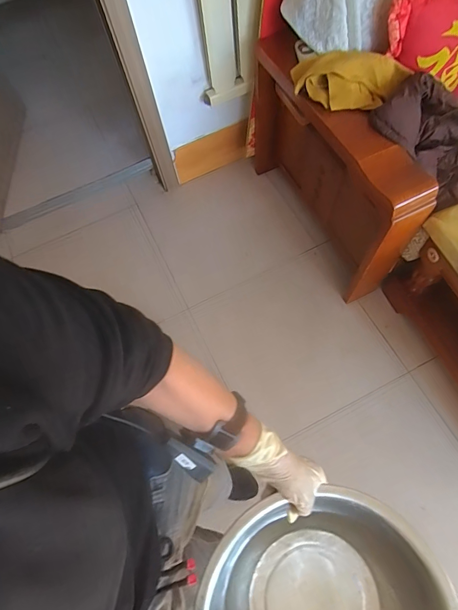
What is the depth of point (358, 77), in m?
0.978
